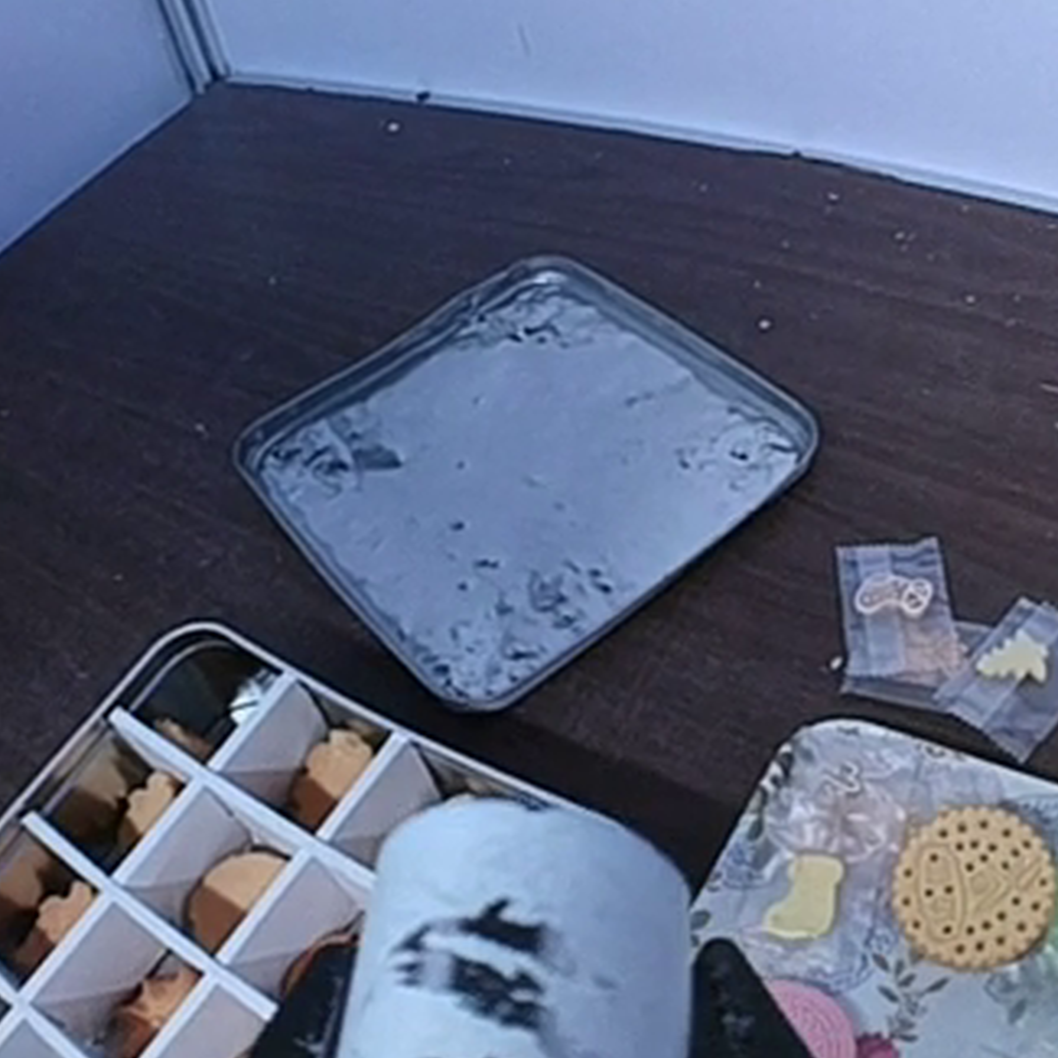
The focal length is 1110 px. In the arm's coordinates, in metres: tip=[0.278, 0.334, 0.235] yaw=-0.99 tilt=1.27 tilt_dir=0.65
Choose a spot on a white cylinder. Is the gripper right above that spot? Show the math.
White cylinder: pixel (512, 1049)
Where the gripper would land: (528, 990)
Error right in the picture: about 0.006 m
Error up in the picture: about -0.013 m
Picture right, in the arm's axes = (cos(yaw), sin(yaw)) = (cos(-0.99), sin(-0.99)) = (0.549, -0.836)
Picture up, in the arm's axes = (-sin(yaw), cos(yaw)) = (0.836, 0.549)
Move = error right * picture right + error up * picture up = 0.006 * (0.549, -0.836) + (-0.013) * (0.836, 0.549) = (-0.008, -0.012) m
Target = tip + move = (0.278, 0.334) + (-0.008, -0.012) = (0.270, 0.322) m
Distance to move = sqrt((-0.008)^2 + (-0.012)^2) = 0.014 m
Lined up (within 0.02 m)? 0.014 < 0.02, so yes
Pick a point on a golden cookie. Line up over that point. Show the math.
Golden cookie: pixel (974, 880)
Where the gripper would land: (528, 990)
Error right in the picture: about 0.086 m
Error up in the picture: about 0.082 m
Picture right, in the arm's axes = (cos(yaw), sin(yaw)) = (cos(-0.99), sin(-0.99)) = (0.549, -0.836)
Picture up, in the arm's axes = (-sin(yaw), cos(yaw)) = (0.836, 0.549)
Move = error right * picture right + error up * picture up = 0.086 * (0.549, -0.836) + 0.082 * (0.836, 0.549) = (0.116, -0.027) m
Target = tip + move = (0.278, 0.334) + (0.116, -0.027) = (0.394, 0.307) m
Distance to move = sqrt(0.116^2 + (-0.027)^2) = 0.119 m
Lined up to begin with (within 0.02 m)? 0.119 >= 0.02, so no
